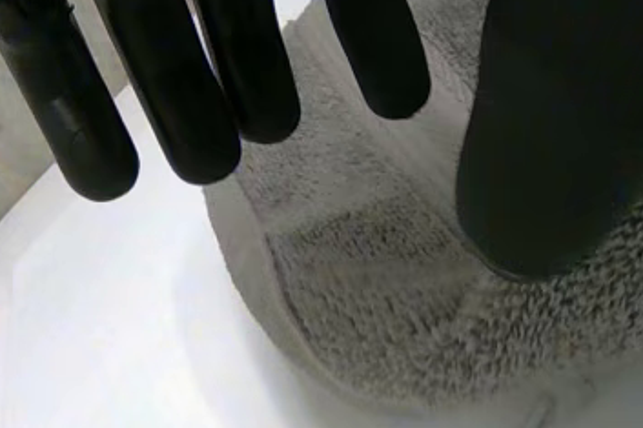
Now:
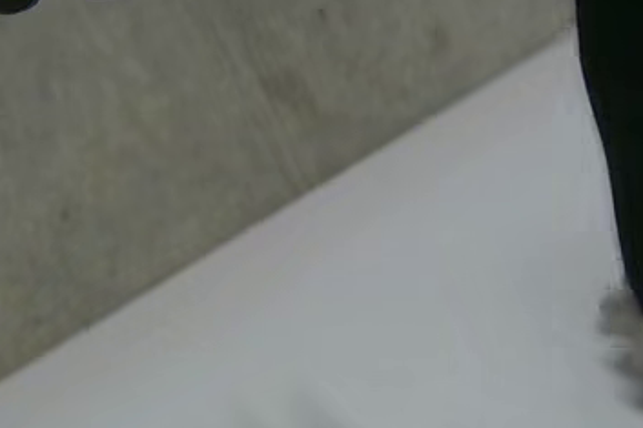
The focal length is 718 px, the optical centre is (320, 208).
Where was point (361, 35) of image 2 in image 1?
out of view
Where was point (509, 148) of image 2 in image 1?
out of view
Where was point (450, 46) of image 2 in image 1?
out of view
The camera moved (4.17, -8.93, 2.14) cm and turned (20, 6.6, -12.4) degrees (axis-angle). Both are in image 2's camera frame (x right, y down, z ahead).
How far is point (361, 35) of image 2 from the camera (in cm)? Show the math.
In image 1: out of view, so can't triangulate
Estimated depth ~ 72.9 cm
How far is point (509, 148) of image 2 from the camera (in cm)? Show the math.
In image 1: out of view, so can't triangulate
Estimated depth ~ 56.3 cm
